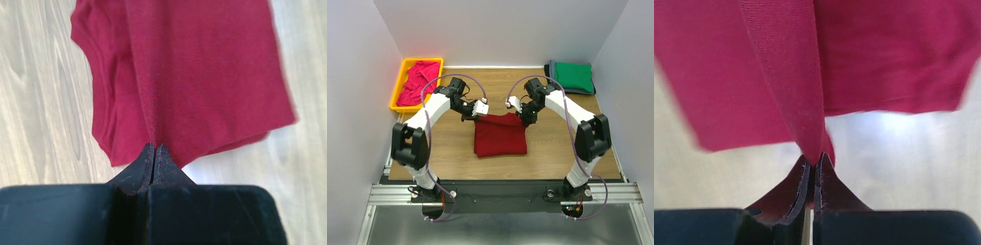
The distance between the camera and the shirt near (898, 41) comes out to 20 cm.
Checking the point at (704, 153) against the point at (760, 78), the farther from the camera turns out to be the point at (704, 153).
From the lens, the point at (851, 172) is about 26 cm away.
